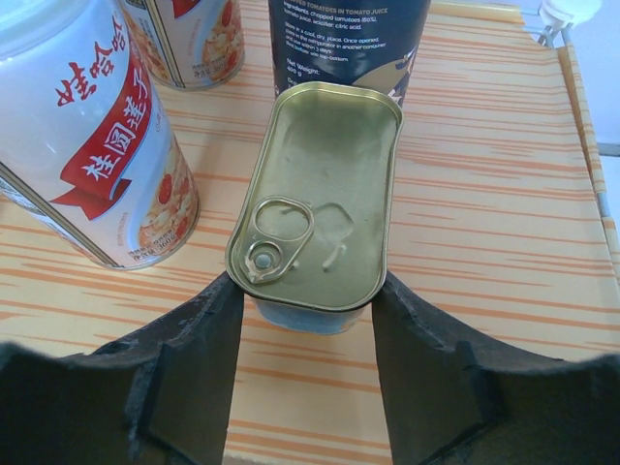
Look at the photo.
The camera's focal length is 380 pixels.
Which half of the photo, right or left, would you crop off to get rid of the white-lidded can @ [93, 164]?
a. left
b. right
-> a. left
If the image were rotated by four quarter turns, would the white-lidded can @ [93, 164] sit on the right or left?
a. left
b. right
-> a. left
